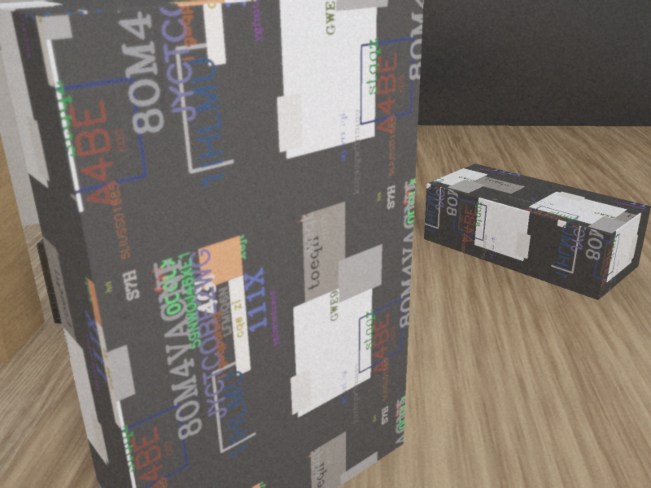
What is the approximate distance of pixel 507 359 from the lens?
0.51 m

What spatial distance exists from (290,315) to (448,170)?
0.66 m

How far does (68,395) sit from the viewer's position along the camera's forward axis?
476mm

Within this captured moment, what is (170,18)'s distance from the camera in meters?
0.23

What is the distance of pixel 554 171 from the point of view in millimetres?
916

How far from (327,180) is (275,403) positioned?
11.9cm

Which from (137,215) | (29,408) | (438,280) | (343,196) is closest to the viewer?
(137,215)

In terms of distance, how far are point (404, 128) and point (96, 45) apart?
16.1cm

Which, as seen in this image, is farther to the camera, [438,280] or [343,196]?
[438,280]

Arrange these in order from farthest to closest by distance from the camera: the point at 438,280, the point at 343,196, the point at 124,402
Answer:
the point at 438,280 → the point at 343,196 → the point at 124,402

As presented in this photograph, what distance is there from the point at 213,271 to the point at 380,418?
0.17 metres

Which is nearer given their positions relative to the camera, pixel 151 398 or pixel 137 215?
pixel 137 215

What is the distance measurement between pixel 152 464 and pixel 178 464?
1.5 centimetres

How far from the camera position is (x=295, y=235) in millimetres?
302

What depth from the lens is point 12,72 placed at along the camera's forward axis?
0.25 metres

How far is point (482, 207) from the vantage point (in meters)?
0.65

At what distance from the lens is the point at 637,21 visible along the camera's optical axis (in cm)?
105.3

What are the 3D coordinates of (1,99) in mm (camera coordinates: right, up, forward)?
(-1332, 593, 2640)

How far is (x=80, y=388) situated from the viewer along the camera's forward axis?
1.024 ft

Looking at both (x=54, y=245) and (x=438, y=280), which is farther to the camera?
(x=438, y=280)

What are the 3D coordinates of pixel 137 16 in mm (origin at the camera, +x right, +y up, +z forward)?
(-65, 79, 222)

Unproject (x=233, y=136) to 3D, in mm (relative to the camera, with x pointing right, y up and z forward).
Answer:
(-37, 44, 263)

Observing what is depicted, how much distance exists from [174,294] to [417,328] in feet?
1.05
